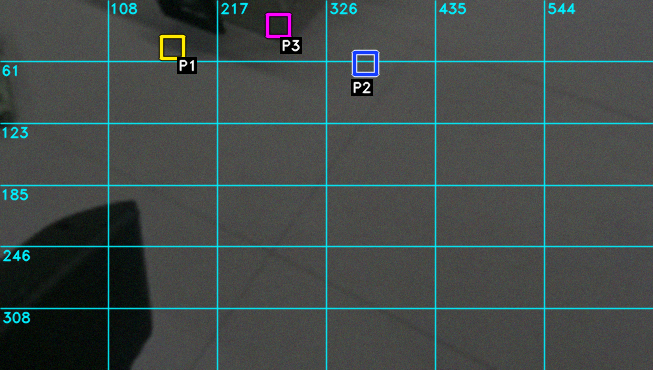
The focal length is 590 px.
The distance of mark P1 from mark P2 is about 0.076 m.
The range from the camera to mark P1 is 0.231 m.
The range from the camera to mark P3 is 0.212 m.
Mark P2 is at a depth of 0.211 m.
